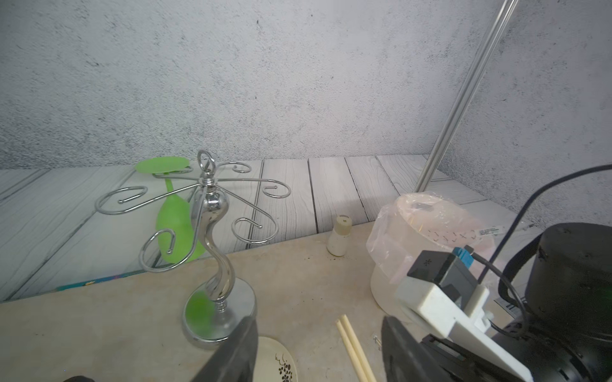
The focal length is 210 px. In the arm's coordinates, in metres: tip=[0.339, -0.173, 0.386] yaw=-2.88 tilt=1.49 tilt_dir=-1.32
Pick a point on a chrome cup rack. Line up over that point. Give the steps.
Chrome cup rack: at (212, 212)
Spot straight below the gripper: below the picture
Offset right in the picture ≈ -0.129 m
Offset up in the picture ≈ 0.200 m
Picture right, in the arm's axes = (cos(yaw), sin(yaw)) = (cos(-2.88), sin(-2.88)) = (-0.966, -0.259)
Picture up, in the arm's axes = (-sin(yaw), cos(yaw)) = (0.259, -0.966)
Move = offset right × picture right + offset up × picture up = -0.129 × (-0.966, -0.259) + 0.200 × (0.259, -0.966) = (0.176, -0.160) m
Target = tip + move = (0.339, -0.173) + (0.176, -0.160) = (0.515, -0.333) m
Distance to move = √(0.176² + (-0.160)²) = 0.238 m
Lined up already (within 0.02 m)? 0.238 ≥ 0.02, so no
